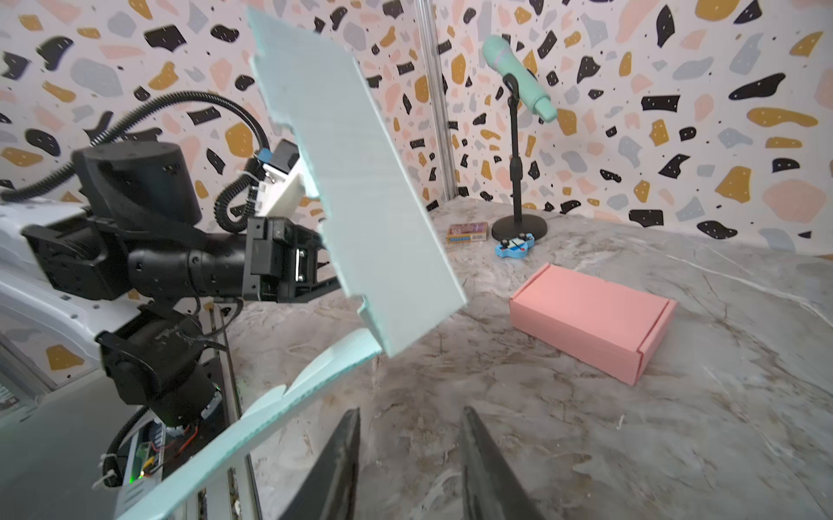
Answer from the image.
Which direction and how far sideways to align the fingertips with the pink box located at (605, 322) in inches? Round it. Number only. Positive means right.
=> +9
The pink box located at (605, 322) — depth in inches? Round it. Number only.
=> 13
